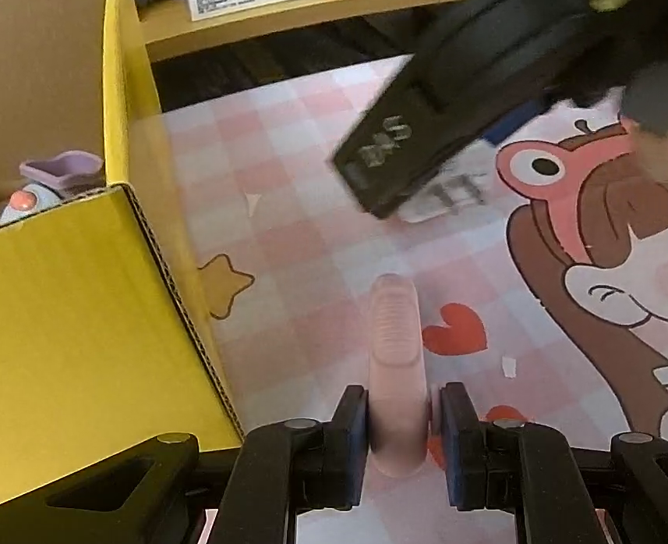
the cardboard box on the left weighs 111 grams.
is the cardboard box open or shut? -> the box is open at the top, with some things visible inside.
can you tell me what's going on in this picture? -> a black gripper is around a pink stick-like object over a pink checked cloth with cartoon prints, with a box on the left and another dark robot part at the upper right.
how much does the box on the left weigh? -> 111 grams
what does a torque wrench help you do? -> it lets you tighten a bolt or nut to a specific torque.
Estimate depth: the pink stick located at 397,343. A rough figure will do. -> 15cm
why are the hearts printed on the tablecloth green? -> they're not green, they're red.
